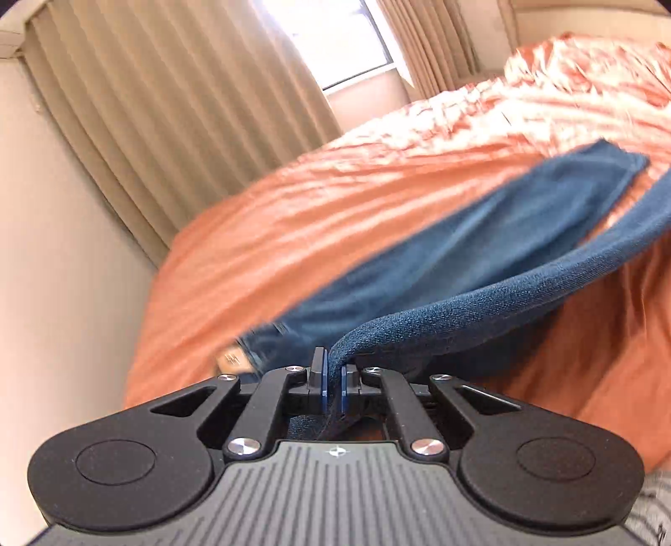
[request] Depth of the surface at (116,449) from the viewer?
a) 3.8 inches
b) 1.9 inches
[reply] b
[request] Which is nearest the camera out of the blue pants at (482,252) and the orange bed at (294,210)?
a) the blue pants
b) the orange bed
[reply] a
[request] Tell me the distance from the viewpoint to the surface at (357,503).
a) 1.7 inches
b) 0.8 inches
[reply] a
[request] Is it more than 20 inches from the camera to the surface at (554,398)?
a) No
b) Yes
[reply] a
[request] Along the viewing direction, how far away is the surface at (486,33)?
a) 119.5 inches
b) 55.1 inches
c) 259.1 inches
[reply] b
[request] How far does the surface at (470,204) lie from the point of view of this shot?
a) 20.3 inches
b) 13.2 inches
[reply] a
